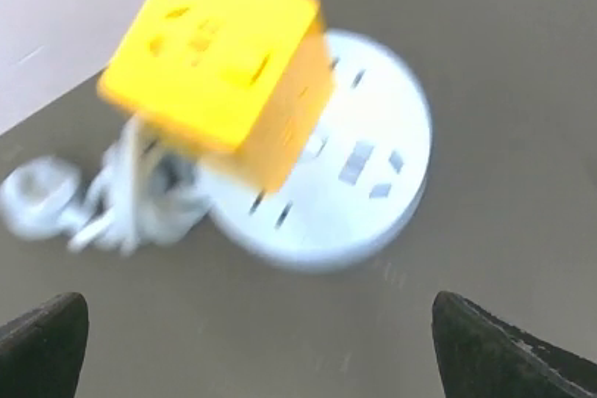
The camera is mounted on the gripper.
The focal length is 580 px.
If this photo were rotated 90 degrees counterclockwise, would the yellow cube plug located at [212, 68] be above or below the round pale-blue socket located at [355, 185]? below
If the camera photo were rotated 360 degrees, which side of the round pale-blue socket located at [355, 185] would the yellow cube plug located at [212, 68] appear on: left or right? left
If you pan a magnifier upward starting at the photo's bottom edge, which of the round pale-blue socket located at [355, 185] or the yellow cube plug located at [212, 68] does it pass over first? the round pale-blue socket
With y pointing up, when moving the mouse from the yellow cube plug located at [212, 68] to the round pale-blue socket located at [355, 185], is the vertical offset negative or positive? negative
